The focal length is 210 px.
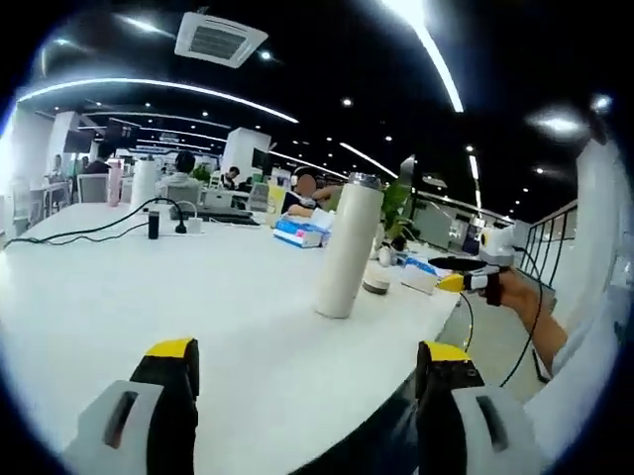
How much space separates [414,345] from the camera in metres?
0.26

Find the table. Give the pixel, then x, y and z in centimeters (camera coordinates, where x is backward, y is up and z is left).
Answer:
(149, 307), at (-19.2, -7.8, 21.2)

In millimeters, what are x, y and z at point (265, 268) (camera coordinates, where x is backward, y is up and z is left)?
(-422, -49, 106)

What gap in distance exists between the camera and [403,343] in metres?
0.26

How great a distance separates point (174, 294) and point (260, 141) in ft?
19.64

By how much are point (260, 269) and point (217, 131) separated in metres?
6.23

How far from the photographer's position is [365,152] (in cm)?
471.0

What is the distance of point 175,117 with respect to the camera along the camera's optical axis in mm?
3643

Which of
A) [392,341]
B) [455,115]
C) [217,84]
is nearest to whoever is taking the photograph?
[392,341]

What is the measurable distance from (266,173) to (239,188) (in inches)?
24.37

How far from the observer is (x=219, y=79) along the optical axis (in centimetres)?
256.2

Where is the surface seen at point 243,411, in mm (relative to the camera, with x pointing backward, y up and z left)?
(-118, -129, 58)

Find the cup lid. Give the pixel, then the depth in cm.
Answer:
[375,282], 42.7 cm

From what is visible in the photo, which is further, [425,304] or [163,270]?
[425,304]

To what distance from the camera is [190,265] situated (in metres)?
0.34

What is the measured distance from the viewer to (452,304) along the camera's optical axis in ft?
1.44

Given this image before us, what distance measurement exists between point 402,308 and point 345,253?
0.20 meters

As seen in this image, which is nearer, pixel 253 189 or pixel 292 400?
pixel 292 400

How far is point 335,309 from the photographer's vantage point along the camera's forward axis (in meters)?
0.30

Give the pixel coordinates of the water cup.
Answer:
(347, 247)
